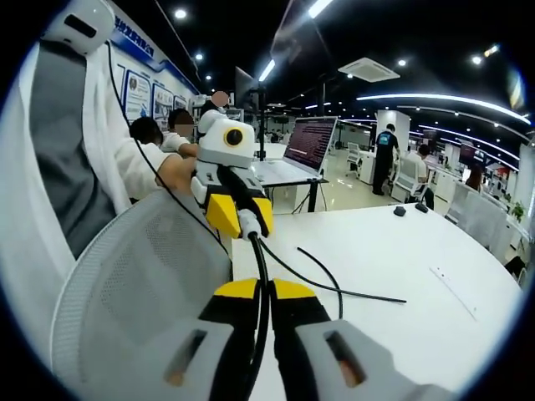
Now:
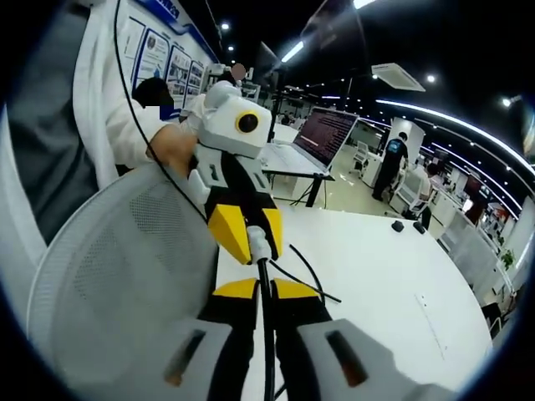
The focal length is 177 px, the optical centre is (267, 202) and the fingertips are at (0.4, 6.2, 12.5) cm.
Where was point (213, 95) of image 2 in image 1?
[203, 122]
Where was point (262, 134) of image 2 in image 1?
[248, 145]
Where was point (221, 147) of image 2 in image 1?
[216, 161]
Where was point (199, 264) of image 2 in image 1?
[215, 277]
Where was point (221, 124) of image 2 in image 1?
[213, 141]
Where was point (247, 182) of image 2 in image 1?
[239, 182]
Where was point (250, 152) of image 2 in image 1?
[241, 163]
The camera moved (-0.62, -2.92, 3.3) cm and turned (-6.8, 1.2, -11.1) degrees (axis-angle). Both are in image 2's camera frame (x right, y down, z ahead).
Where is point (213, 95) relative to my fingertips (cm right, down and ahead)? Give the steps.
In image 1: (203, 122)
Lens distortion: too large to triangulate
Depth ≈ 16.3 cm
Right of the camera ≈ -6.0 cm
Down from the camera ≈ -11.8 cm
From the fingertips = (right, down, depth) − fingertips = (-6.0, -11.8, 16.3) − (0.4, 6.2, 12.5) = (-6.4, -18.0, 3.8) cm
Between the fingers? no
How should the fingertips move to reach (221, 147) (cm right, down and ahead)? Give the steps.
In image 1: (216, 161)
Lens distortion: too large to triangulate
Depth ≈ 17.9 cm
Right of the camera ≈ -5.0 cm
Down from the camera ≈ -5.9 cm
From the fingertips = (right, down, depth) − fingertips = (-5.0, -5.9, 17.9) − (0.4, 6.2, 12.5) = (-5.4, -12.1, 5.4) cm
Between the fingers? no
